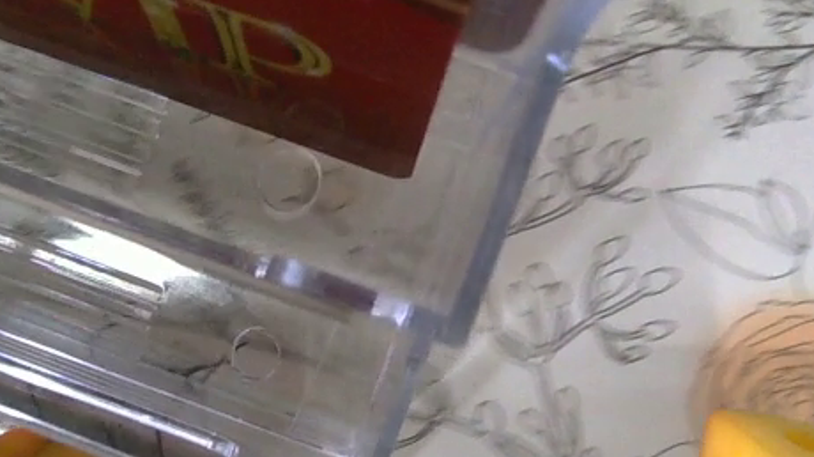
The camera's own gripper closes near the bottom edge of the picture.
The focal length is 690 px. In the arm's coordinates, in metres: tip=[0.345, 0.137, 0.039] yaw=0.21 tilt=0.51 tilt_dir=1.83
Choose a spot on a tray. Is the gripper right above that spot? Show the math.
Tray: pixel (176, 294)
Spot straight below the gripper: (403, 406)
Error right in the image ≈ -0.039 m
Error up in the image ≈ 0.019 m
Image right, in the arm's axes = (cos(yaw), sin(yaw)) = (cos(0.21), sin(0.21)) = (0.978, 0.208)
Image up, in the arm's axes = (-sin(yaw), cos(yaw)) = (-0.208, 0.978)
Move = error right · image right + error up · image up = -0.039 · (0.978, 0.208) + 0.019 · (-0.208, 0.978) = (-0.042, 0.010) m
New position = tip + move = (0.345, 0.137) + (-0.042, 0.010) = (0.303, 0.147) m
Length of the move = √((-0.042)² + 0.010²) = 0.043 m
Lined up (within 0.02 m)? 0.043 ≥ 0.02, so no
